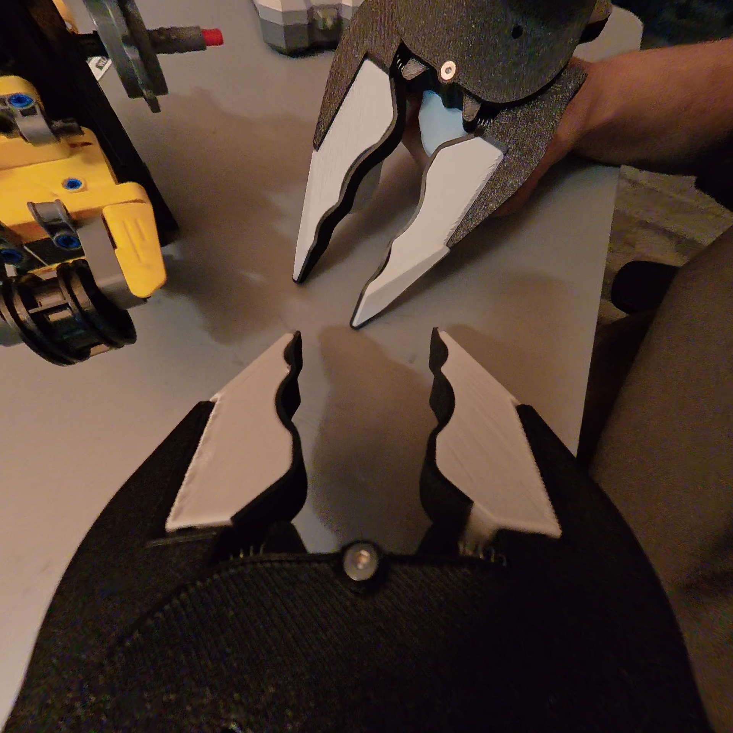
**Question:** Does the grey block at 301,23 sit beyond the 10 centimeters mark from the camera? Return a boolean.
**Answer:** True

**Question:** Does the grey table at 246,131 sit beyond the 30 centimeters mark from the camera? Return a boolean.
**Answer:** False

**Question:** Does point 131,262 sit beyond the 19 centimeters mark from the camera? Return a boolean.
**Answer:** False

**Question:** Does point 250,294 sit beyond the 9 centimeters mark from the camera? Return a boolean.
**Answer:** True

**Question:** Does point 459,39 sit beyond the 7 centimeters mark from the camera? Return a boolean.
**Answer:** True

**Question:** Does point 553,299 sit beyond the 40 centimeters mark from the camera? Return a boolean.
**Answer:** False

